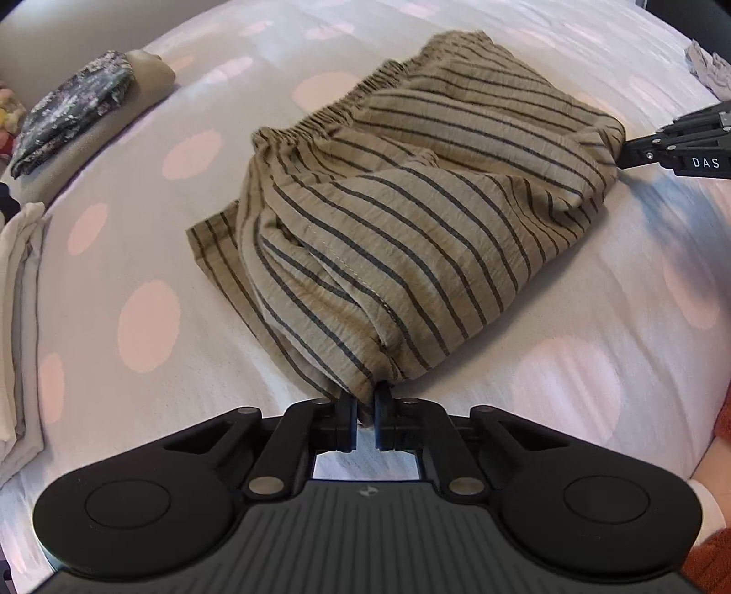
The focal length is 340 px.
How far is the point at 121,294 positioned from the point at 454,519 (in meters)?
0.286

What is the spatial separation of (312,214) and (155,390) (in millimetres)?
158

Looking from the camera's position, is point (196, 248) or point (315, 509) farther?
point (196, 248)

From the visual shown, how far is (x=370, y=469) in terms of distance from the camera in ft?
0.524

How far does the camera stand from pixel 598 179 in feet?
0.526

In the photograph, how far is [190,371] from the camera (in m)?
0.193

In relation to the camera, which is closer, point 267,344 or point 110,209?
point 267,344

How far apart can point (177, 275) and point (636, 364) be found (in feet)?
1.042

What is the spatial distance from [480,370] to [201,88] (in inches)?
17.94

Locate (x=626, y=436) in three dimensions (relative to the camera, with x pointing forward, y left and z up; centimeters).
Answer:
(14.6, -15.3, -7.7)

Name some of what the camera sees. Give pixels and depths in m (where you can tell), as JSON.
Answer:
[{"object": "grey cloth", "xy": [707, 68]}, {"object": "dotted bedsheet", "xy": [136, 320], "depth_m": 0.215}, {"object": "orange sleeve", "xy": [712, 562]}]

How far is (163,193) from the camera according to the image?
0.868 feet

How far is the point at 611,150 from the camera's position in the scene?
173mm

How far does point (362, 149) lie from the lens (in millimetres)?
189

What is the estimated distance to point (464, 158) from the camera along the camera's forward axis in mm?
183

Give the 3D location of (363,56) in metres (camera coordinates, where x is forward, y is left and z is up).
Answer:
(0.310, 0.004, 0.281)

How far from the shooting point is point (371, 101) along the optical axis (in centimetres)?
19.5

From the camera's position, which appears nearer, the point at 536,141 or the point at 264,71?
the point at 536,141
